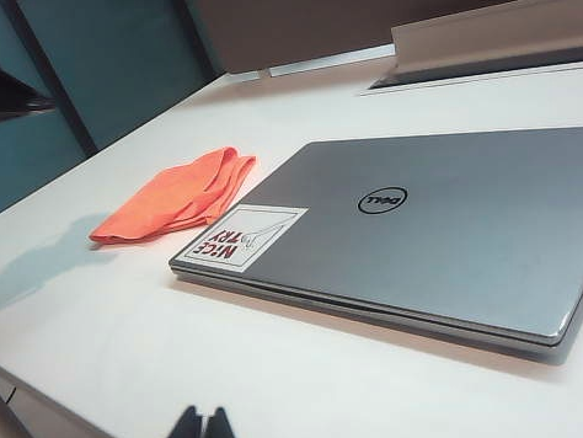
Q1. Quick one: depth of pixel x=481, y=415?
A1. I'd say 0.276 m.

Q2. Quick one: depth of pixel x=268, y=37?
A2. I'd say 1.020 m.

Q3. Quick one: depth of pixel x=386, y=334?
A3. I'd say 0.346 m.

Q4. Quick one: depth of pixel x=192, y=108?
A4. I'd say 1.072 m.

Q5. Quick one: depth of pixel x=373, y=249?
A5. I'd say 0.396 m.

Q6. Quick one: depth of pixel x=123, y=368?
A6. I'd say 0.408 m.

